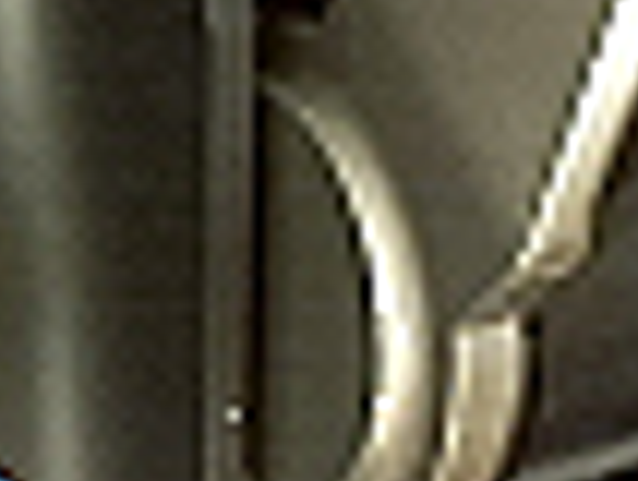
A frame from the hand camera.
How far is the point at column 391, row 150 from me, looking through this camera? 21.6 cm
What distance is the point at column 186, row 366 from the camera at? 24.8 cm
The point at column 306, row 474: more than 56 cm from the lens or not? no
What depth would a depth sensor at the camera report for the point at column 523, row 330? 21.7 cm
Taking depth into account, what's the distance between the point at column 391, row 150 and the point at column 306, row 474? 7.8 cm
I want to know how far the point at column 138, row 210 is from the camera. 24.5 cm
